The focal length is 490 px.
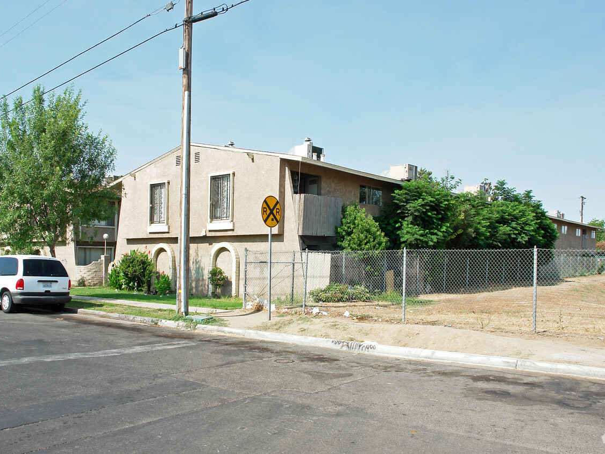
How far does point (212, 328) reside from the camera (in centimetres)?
1259

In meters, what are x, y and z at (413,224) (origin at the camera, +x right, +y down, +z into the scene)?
(5.13, -0.11, 22.74)

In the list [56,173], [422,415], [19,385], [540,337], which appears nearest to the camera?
[422,415]

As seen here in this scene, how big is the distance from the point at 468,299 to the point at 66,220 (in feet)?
56.1

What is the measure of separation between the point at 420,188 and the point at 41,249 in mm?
17655

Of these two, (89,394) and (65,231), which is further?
(65,231)

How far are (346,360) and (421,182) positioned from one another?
15.8 metres

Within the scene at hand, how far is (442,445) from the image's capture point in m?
4.64

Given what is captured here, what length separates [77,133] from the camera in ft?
63.3

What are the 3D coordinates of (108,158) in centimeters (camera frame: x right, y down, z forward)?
(-801, -283, 2029)

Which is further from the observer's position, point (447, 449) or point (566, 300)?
point (566, 300)

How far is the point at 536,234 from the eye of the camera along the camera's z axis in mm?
33911

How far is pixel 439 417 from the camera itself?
5.51 meters

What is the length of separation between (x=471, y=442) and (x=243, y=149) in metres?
16.8

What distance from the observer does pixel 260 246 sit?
19972mm

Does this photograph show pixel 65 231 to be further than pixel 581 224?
No

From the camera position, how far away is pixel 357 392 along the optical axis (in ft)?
21.5

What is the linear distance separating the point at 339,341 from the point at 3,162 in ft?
51.6

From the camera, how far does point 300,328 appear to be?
11937mm

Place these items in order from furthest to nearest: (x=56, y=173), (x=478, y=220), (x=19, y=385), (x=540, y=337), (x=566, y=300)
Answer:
(x=478, y=220) > (x=566, y=300) > (x=56, y=173) > (x=540, y=337) > (x=19, y=385)

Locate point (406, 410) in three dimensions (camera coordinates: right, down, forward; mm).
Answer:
(1219, 2150, 5767)

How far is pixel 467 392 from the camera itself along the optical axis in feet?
21.6

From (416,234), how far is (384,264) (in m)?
3.06
